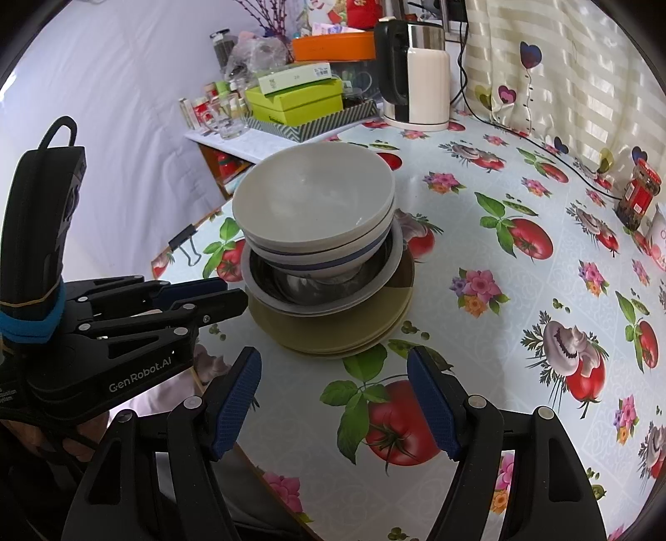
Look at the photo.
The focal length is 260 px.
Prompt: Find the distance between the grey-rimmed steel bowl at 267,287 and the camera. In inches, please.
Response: About 7.4 inches

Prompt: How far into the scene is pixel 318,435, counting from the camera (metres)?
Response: About 0.168 metres

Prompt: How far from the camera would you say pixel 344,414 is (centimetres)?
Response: About 17.6 centimetres

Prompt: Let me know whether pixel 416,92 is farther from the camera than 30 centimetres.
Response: Yes

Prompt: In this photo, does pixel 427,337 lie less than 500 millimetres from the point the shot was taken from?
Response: Yes

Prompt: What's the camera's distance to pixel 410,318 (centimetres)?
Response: About 21.2 centimetres

